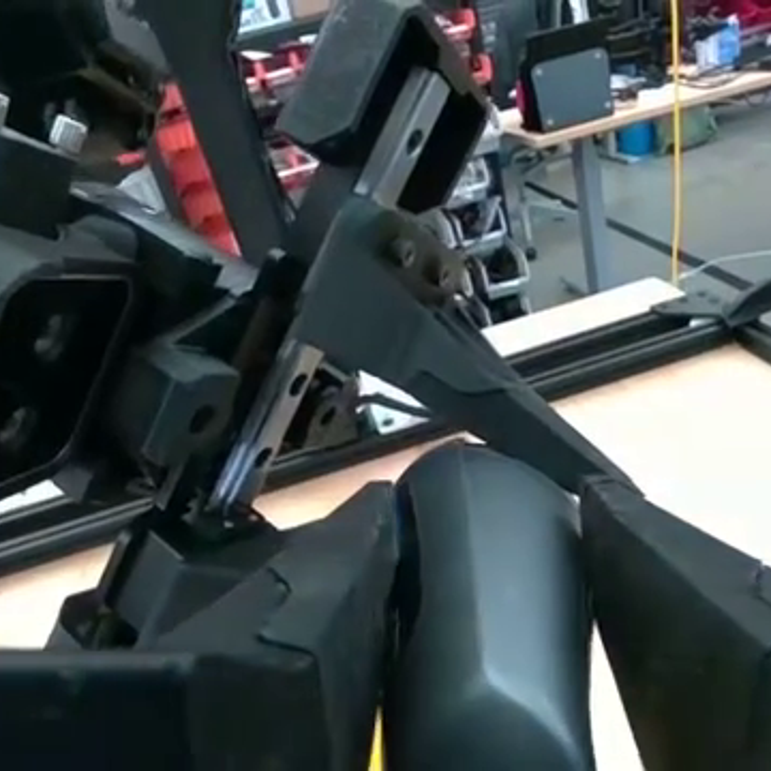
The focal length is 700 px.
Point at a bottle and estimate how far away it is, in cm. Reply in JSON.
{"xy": [465, 515], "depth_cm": 9.8}
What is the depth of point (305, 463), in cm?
59.0
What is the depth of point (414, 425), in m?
0.595
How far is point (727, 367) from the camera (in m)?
0.591
